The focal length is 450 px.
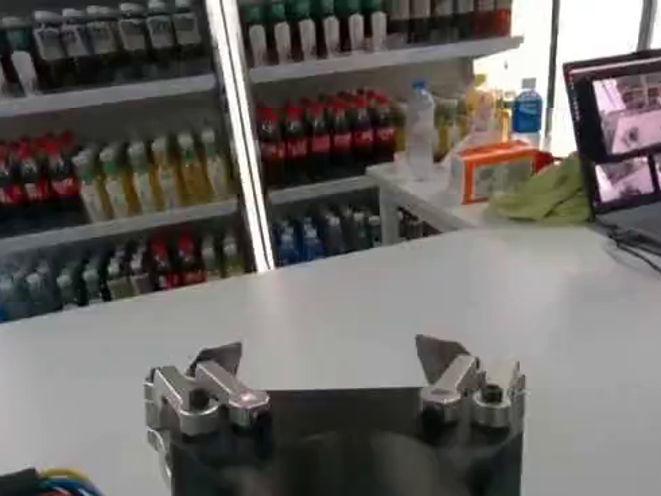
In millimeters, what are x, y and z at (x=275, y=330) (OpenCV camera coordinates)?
(-62, 93, 496)

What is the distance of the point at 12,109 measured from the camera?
1143 millimetres

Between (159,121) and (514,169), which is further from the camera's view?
(159,121)

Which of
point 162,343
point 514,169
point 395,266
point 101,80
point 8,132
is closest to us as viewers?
point 162,343

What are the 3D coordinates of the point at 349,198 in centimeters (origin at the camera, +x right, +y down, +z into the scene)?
(6.7, -17.6, 162.1)

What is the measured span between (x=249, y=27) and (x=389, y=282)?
3.217 feet

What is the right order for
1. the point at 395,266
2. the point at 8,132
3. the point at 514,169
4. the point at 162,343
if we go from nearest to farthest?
the point at 162,343 → the point at 395,266 → the point at 514,169 → the point at 8,132

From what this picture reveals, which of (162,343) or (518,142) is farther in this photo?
(518,142)

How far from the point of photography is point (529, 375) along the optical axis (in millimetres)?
388

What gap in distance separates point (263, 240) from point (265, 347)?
857mm

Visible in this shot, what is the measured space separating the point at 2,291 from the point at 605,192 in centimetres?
149.7

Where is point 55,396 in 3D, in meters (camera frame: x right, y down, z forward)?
(-0.268, 0.145, 0.422)

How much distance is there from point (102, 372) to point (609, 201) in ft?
2.406

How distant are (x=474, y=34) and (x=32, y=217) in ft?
4.759

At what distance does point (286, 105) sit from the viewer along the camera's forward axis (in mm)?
1372

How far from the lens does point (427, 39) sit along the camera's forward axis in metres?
1.406

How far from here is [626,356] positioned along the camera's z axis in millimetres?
398

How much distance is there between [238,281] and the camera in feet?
2.063

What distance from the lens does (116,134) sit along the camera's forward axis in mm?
1518

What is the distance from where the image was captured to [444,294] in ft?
1.760

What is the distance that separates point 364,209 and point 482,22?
69.6cm

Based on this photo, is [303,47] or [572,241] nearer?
[572,241]

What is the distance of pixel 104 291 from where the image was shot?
53.14 inches
